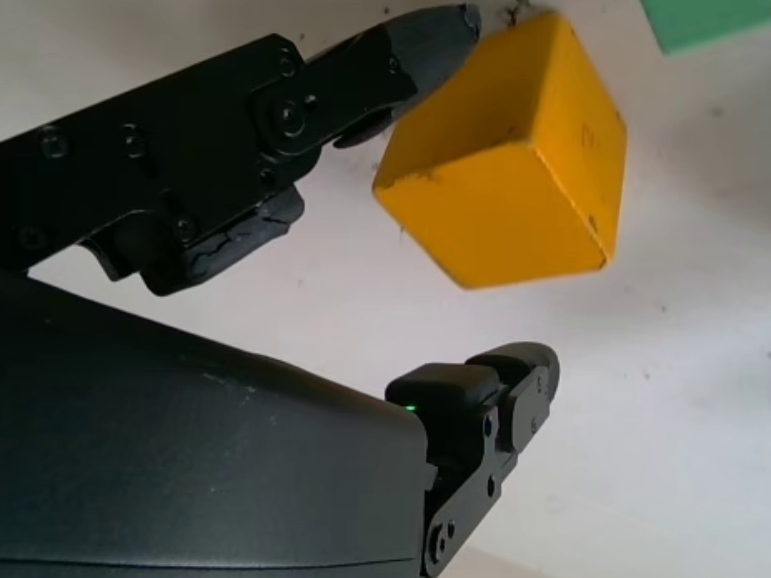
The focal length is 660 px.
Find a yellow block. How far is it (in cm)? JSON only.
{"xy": [500, 174], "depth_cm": 14.9}
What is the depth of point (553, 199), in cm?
15.0
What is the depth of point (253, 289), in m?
0.334
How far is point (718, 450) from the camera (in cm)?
31.8
